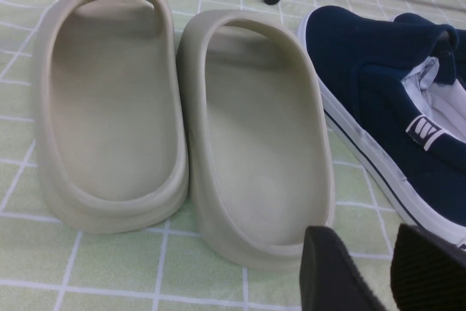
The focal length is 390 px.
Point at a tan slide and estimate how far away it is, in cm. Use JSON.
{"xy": [261, 187], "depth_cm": 25.2}
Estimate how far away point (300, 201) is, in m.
0.247
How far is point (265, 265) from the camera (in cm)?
22.2
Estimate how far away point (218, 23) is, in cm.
25.1
